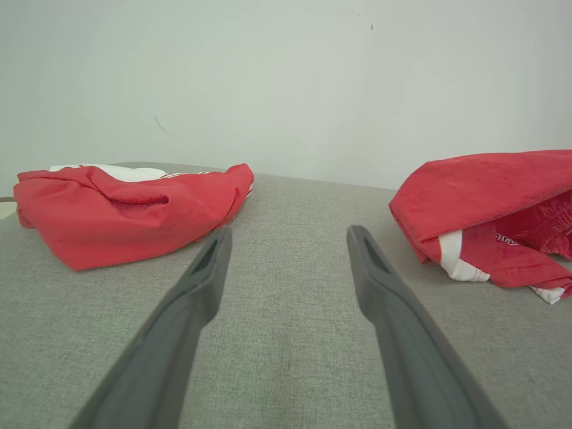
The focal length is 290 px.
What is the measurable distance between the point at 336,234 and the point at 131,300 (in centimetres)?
19.3

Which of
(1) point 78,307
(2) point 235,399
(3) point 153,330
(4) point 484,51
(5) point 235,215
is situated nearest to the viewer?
(3) point 153,330

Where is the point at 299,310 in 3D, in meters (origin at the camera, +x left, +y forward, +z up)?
(-0.010, 0.218, -0.071)

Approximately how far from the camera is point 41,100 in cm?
55.0

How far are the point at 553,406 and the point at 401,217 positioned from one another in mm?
161

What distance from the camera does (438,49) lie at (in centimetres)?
50.6

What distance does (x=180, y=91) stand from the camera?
544 mm

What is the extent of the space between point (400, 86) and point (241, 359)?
0.540 meters

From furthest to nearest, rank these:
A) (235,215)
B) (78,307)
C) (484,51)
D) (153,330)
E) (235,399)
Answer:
(484,51), (235,215), (78,307), (235,399), (153,330)

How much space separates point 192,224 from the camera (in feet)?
0.791

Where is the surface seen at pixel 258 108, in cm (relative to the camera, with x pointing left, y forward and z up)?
(5.2, 55.7, 20.5)

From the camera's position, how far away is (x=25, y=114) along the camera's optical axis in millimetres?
562

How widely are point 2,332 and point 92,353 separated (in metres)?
0.067

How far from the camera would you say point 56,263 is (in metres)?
0.237

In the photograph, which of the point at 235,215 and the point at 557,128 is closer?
the point at 235,215

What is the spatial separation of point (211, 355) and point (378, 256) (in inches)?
5.68

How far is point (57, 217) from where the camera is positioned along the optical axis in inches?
8.75

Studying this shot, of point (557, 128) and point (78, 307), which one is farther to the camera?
point (557, 128)

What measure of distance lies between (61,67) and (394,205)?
64.1 centimetres

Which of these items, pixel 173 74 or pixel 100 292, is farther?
pixel 173 74

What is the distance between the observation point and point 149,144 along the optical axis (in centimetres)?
59.1

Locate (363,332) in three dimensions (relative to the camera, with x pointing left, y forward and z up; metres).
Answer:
(-0.054, 0.208, -0.083)

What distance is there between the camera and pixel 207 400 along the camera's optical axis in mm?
164
